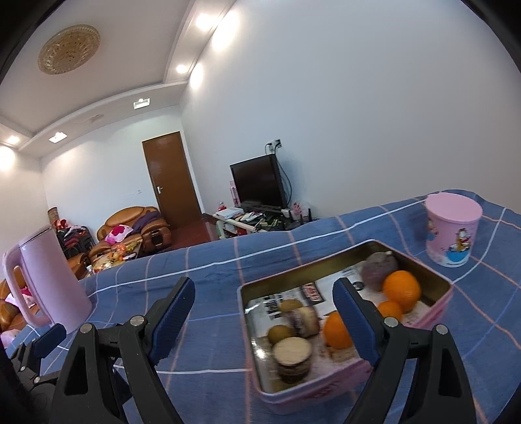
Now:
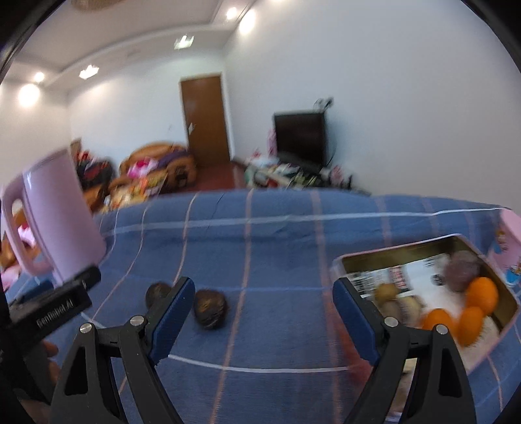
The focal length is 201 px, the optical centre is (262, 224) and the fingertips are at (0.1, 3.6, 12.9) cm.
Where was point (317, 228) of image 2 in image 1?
[238, 267]
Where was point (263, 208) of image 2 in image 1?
[196, 260]
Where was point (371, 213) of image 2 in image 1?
[284, 245]
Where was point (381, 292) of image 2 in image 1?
[282, 308]
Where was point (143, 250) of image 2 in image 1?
[119, 303]
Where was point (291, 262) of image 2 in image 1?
[221, 296]
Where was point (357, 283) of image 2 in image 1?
[267, 305]
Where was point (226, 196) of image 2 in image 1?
[171, 254]
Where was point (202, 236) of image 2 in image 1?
[158, 287]
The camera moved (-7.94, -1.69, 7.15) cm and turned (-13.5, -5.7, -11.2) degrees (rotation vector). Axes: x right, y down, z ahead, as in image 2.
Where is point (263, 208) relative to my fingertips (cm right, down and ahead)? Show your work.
Match in image 1: (196, 260)
Lens distortion: too large to triangulate
Depth ~ 25.8 cm
Right of the camera = (x - centre x) * depth / focal length = (263 - 262) * 25.8 / 201 = 0.1 cm
Down from the camera = (y - centre y) * depth / focal length = (208 - 224) * 25.8 / 201 = -2.1 cm
Offset = (right, down, depth) - fingertips = (0.1, -2.1, 25.8) - (0.1, 3.6, 12.9) = (0.0, -5.7, 12.9) cm
Between the fingers? no
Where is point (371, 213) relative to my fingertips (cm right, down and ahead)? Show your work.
Match in image 1: (284, 245)
Lens distortion: too large to triangulate
Depth ~ 22.9 cm
Right of the camera ~ 13.9 cm
Down from the camera ~ -1.4 cm
Offset = (right, down, depth) - fingertips = (13.9, -1.4, 22.9) - (0.1, 3.6, 12.9) = (13.8, -5.0, 10.0) cm
Between the fingers? no
